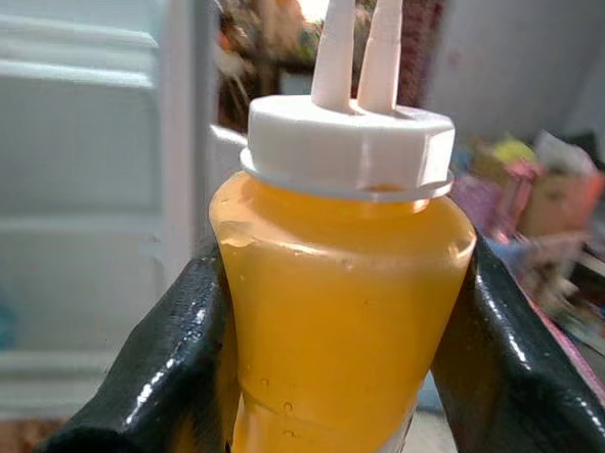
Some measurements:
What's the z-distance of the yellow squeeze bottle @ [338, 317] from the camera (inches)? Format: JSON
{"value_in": 2.5}

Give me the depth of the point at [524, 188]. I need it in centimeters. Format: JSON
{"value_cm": 115.7}

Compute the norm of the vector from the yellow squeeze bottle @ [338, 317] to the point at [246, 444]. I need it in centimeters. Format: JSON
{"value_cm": 3.9}

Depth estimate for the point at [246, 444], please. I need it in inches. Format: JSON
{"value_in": 3.3}

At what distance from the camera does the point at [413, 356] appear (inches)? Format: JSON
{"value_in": 2.8}

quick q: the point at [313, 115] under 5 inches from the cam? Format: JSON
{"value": true}

